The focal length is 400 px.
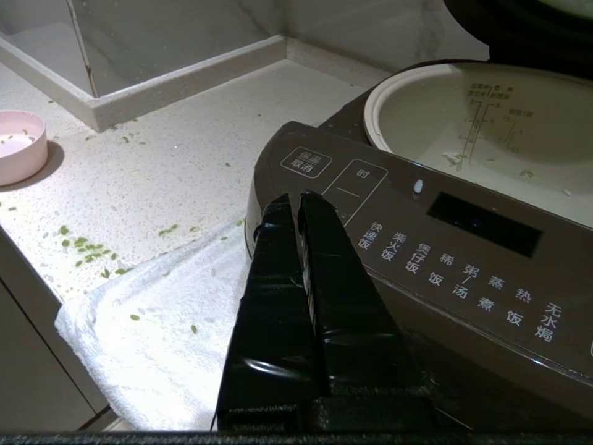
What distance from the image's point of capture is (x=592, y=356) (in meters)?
0.135

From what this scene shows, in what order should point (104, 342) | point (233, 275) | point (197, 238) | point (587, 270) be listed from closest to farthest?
point (587, 270)
point (104, 342)
point (233, 275)
point (197, 238)

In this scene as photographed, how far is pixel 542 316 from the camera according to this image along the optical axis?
14.4cm

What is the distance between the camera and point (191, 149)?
0.547 metres

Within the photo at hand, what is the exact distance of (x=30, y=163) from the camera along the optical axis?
0.462 metres

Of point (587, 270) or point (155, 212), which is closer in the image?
point (587, 270)

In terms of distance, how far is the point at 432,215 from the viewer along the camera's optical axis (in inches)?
6.96

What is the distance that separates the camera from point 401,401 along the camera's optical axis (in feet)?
0.218

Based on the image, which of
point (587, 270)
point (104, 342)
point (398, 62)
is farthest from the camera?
point (398, 62)

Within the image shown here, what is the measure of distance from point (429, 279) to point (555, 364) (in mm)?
46

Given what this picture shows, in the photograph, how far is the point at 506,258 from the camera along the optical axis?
6.30 inches

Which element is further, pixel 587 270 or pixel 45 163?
pixel 45 163

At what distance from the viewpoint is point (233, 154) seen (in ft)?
1.787

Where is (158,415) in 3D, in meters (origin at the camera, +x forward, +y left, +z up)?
(0.285, 0.102, -0.143)

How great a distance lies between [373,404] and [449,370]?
0.098m

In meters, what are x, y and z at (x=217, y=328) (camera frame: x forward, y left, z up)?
(0.340, 0.070, -0.092)

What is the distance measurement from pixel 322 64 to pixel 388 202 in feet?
2.109

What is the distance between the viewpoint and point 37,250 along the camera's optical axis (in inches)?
15.61

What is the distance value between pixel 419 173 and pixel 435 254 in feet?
0.164

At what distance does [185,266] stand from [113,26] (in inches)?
14.28

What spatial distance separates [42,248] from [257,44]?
0.533 meters

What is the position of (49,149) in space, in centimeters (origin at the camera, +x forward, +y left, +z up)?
(52.2, 34.0, 10.0)
